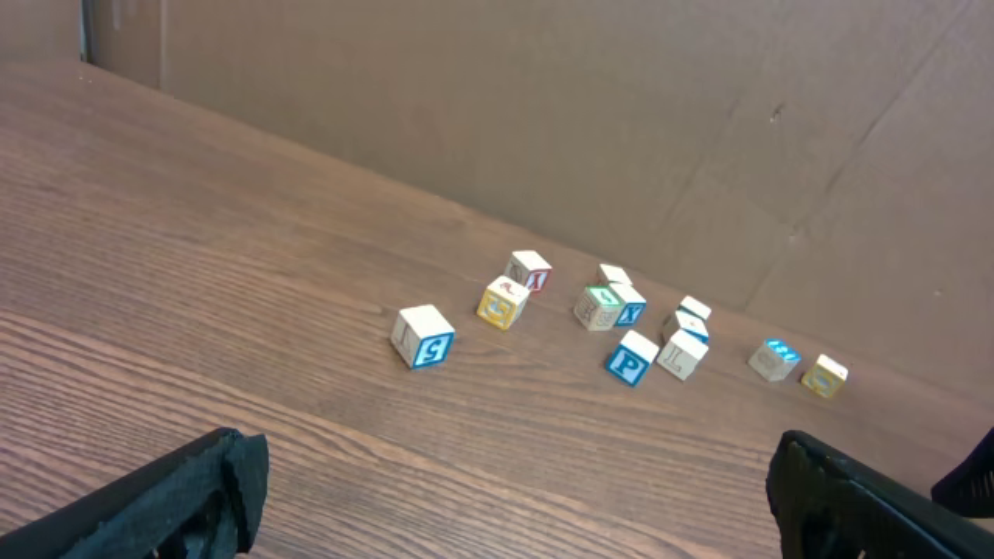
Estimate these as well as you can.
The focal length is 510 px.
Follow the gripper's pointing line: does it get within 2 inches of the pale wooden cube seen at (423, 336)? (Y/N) N.
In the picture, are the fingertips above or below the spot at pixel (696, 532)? Above.
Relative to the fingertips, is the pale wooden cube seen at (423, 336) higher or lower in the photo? Higher.
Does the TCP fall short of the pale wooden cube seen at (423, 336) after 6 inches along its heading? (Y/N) Y.
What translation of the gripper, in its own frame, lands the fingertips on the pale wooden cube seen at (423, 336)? Left by 2.0 inches / down by 4.4 inches / forward by 8.6 inches.
